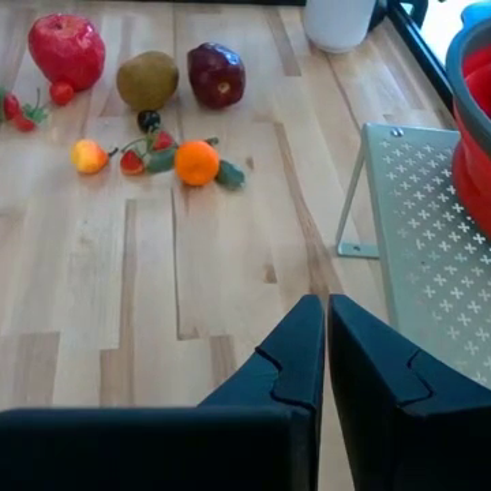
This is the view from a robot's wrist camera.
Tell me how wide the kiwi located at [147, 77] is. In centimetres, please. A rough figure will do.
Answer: Somewhere near 7 centimetres.
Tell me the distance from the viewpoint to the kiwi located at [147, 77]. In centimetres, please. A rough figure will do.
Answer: The camera is 48 centimetres from the kiwi located at [147, 77].
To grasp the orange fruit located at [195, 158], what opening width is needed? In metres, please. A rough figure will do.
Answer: Probably around 0.04 metres.
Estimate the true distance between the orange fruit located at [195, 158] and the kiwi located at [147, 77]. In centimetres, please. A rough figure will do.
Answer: About 13 centimetres, straight-line.
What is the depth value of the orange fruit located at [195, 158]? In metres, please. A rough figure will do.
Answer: It's about 0.43 metres away.
